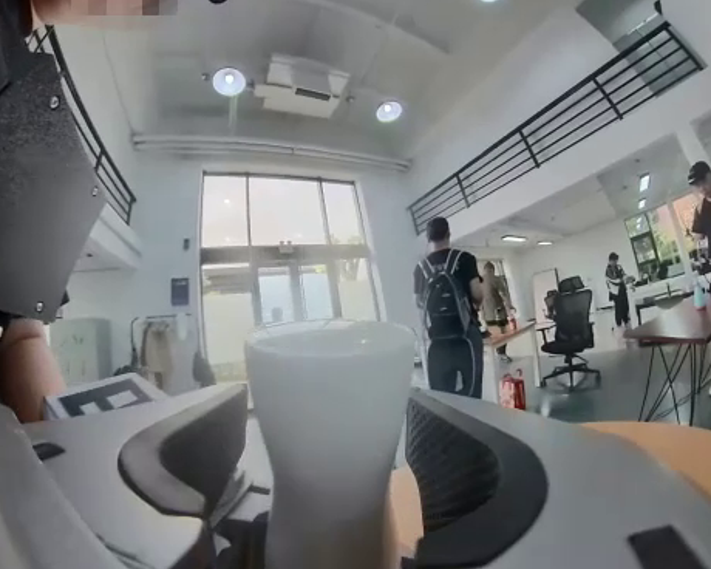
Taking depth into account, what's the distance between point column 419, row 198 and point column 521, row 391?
About 244.7 in.
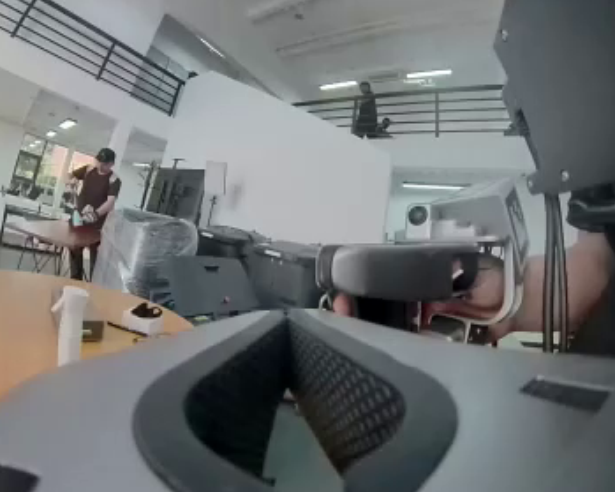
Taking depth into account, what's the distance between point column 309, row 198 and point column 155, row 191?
About 122.8 in.
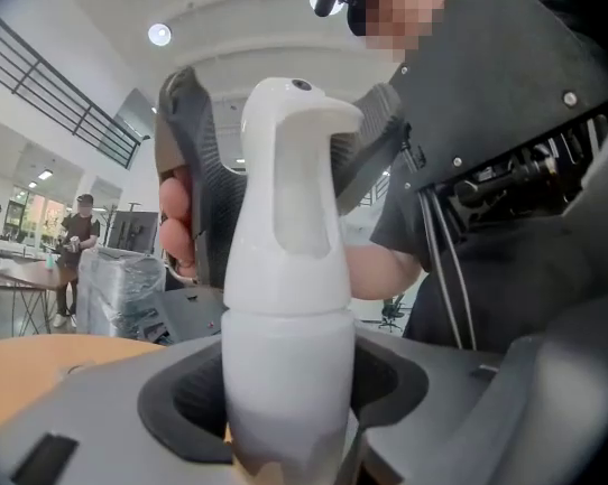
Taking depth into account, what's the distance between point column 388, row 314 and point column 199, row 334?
About 259.2 in.
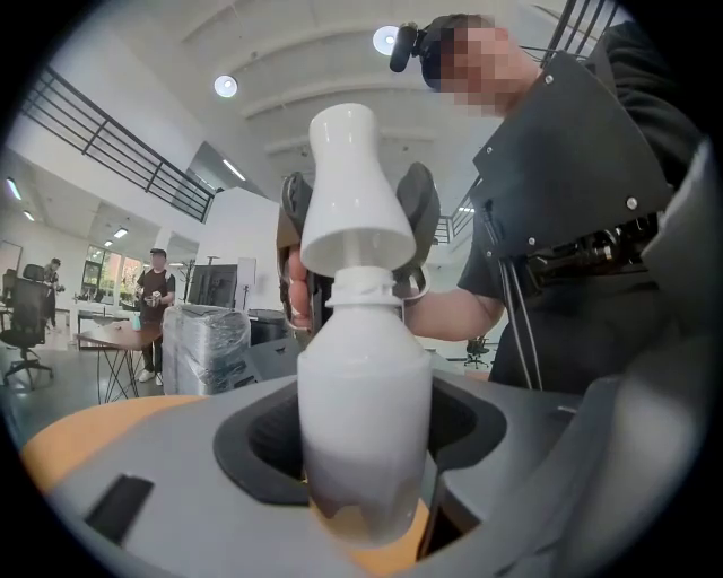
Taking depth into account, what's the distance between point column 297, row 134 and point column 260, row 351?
About 313.1 in.
